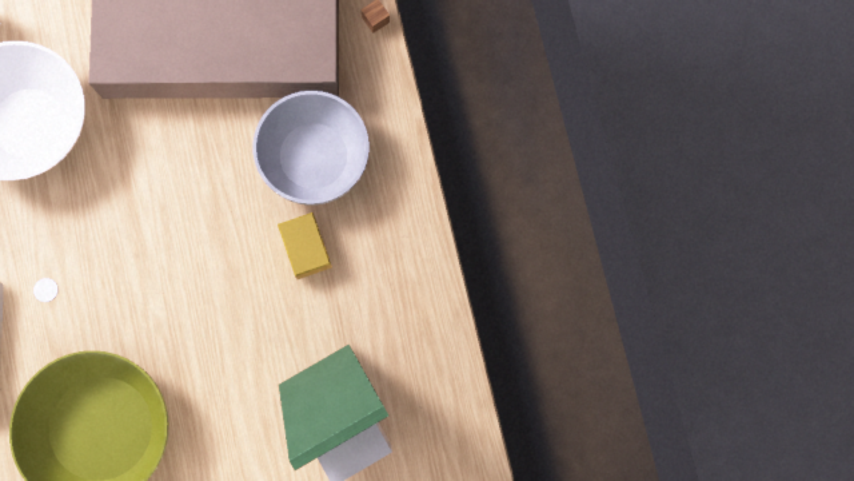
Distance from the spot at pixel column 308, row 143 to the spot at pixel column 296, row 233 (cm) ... 9.3
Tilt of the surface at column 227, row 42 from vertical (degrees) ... 90
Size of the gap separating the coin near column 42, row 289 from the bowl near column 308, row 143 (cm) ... 21.6
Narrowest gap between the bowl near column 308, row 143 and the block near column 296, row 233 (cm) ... 0.7
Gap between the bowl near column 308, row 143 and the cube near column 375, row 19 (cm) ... 8.4
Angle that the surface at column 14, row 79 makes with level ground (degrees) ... 49
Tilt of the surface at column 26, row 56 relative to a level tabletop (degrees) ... 62
